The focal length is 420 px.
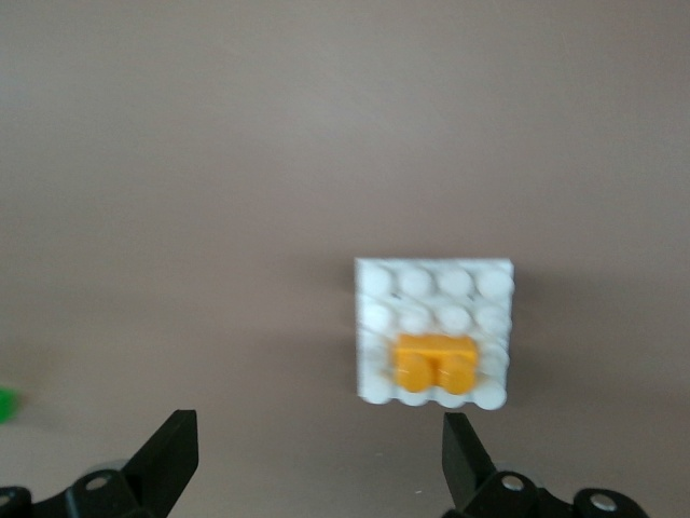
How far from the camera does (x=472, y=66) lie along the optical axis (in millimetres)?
319

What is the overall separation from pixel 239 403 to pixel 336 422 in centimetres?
9.6

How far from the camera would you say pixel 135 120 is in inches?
14.24

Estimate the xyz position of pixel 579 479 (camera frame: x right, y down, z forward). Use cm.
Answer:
(20.9, 19.5, 37.4)

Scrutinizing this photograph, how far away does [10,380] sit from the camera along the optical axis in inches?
17.06

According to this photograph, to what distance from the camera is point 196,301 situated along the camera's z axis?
388 mm

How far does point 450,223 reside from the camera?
0.345 m

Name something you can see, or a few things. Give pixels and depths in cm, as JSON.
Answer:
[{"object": "yellow block", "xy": [433, 363], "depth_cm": 32.3}]

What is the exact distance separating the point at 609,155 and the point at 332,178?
0.217m

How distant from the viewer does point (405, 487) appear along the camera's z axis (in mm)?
398

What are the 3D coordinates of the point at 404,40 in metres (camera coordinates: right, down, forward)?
(0.044, -0.173, 0.321)

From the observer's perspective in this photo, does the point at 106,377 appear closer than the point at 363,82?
No

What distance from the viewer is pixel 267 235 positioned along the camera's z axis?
367mm

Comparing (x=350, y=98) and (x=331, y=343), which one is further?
(x=331, y=343)

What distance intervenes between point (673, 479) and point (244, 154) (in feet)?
1.530

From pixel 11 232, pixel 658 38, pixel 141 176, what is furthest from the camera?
pixel 11 232

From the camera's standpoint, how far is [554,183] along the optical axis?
328 mm

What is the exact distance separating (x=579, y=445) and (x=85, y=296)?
47.9 cm
